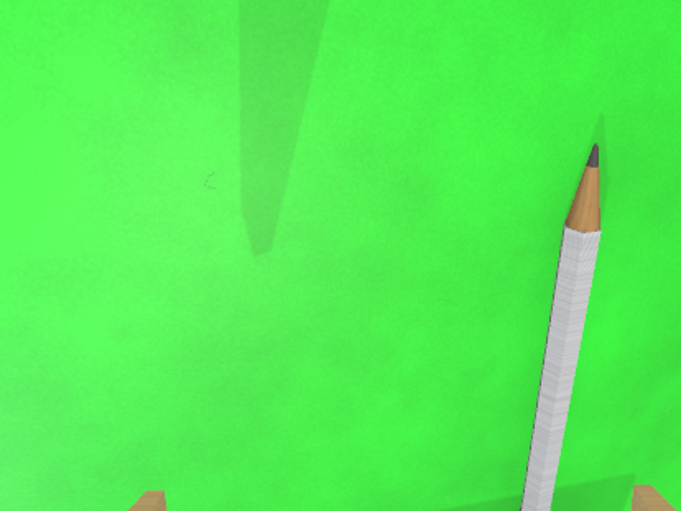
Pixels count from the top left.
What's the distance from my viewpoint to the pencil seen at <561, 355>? About 17.9 cm.
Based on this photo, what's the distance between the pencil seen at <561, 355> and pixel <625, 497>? About 9.8 cm.
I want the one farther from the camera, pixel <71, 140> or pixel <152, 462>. Pixel <152, 462>.
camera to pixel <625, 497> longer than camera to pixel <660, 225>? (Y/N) Y.
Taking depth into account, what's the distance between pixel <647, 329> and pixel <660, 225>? About 3.8 cm.
